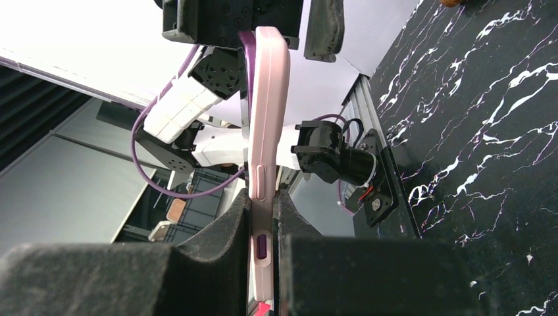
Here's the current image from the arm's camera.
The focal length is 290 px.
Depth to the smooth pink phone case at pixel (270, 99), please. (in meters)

0.100

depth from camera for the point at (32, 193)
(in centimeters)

254.7

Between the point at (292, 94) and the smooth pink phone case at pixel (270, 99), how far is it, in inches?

27.3

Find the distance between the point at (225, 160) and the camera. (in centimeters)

50.3

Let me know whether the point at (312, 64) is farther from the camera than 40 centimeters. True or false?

true

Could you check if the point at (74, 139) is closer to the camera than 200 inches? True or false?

true

